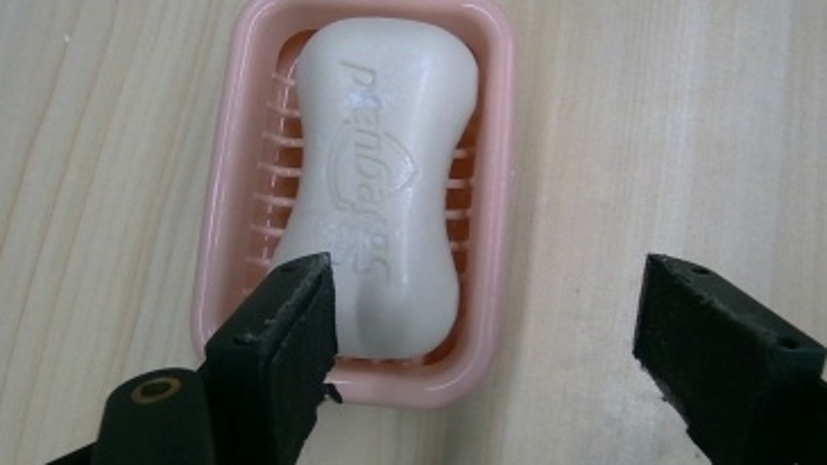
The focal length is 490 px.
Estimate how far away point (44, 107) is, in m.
0.178
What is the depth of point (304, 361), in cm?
7.9
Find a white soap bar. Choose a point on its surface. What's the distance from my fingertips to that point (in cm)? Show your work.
Where the fingertips would meet: pixel (488, 284), depth ≈ 11.2 cm
White soap bar: pixel (386, 69), depth ≈ 12.8 cm
Forward = object depth - fingertip depth = 12.8 - 11.2 = 1.6 cm
Right of the fingertips ≈ -2.5 cm
Down from the fingertips ≈ -5.5 cm
Straight-line distance = sqrt(forward^2 + right^2 + down^2) = sqrt(1.6^2 + (-2.5)^2 + (-5.5)^2) = 6.2 cm
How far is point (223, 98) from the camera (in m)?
0.146
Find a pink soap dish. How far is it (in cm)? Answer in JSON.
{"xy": [254, 166], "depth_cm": 15.0}
